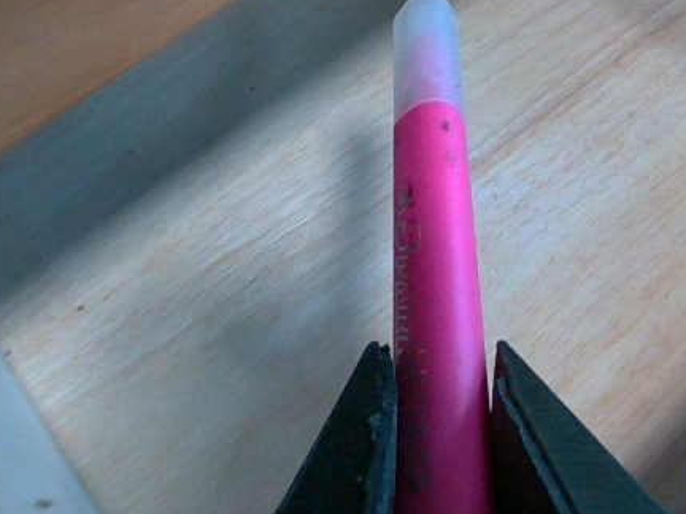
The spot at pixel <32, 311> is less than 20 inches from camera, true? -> yes
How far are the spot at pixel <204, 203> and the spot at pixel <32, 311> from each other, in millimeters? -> I get 68 millimeters.
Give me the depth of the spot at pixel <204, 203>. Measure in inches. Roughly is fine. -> Its depth is about 9 inches.
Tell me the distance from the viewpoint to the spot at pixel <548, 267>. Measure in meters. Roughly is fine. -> Close to 0.21 meters.
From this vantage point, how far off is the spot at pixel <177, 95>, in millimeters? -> Depth: 252 millimeters.
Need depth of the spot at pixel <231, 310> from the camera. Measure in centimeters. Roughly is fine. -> Around 21 centimeters.
